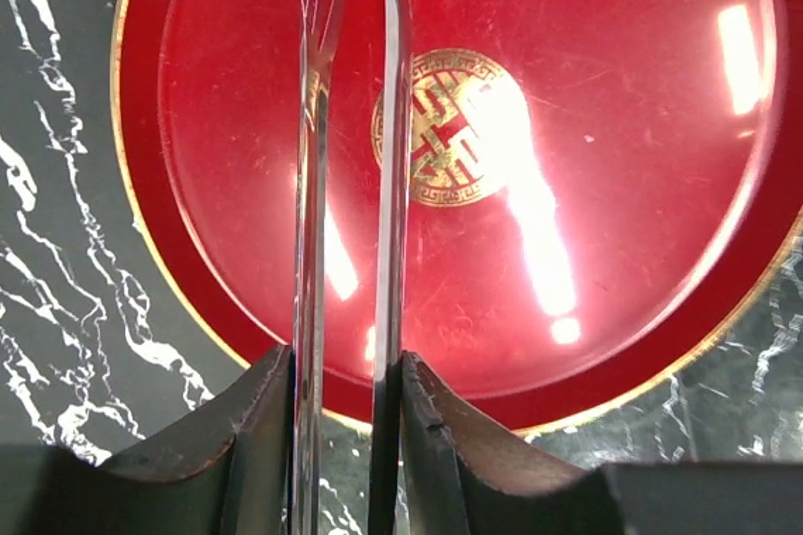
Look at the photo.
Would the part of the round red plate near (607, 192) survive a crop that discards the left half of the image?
yes
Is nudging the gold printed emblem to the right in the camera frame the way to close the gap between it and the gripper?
no
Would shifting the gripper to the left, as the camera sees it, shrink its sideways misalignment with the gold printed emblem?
no
